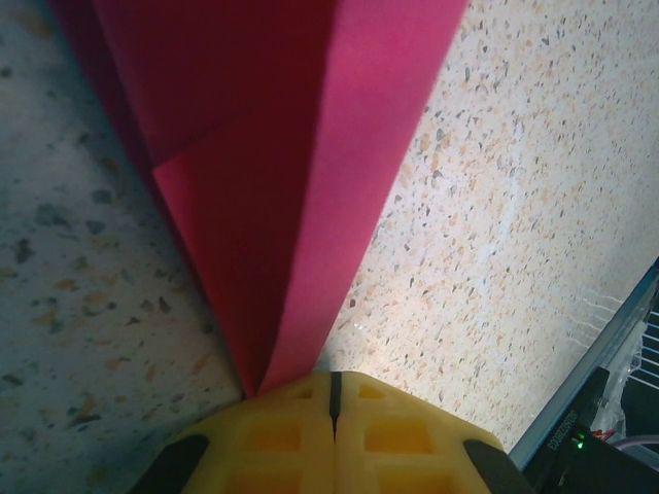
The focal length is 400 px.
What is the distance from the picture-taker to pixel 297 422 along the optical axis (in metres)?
0.068

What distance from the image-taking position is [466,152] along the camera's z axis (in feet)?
0.345

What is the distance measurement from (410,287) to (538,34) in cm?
8.0

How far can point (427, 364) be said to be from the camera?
12.7 centimetres

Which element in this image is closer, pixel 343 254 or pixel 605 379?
pixel 343 254

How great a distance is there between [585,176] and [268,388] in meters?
0.172

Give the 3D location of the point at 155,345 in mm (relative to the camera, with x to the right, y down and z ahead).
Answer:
(-27, 15, 61)

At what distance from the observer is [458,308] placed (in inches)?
5.12

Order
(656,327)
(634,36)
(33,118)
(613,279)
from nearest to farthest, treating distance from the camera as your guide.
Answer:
(33,118)
(634,36)
(613,279)
(656,327)

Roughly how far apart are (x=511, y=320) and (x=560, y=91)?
91mm

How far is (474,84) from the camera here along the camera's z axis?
98 mm

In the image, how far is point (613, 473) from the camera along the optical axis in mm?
290

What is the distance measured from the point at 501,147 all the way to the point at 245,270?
0.090m

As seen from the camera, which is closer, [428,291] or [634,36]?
[428,291]

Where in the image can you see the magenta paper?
(279,197)

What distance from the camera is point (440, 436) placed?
0.204 ft

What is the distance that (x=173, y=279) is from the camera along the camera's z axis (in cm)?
6.0

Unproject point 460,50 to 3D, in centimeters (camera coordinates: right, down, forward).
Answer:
(3.0, -4.4, 9.0)
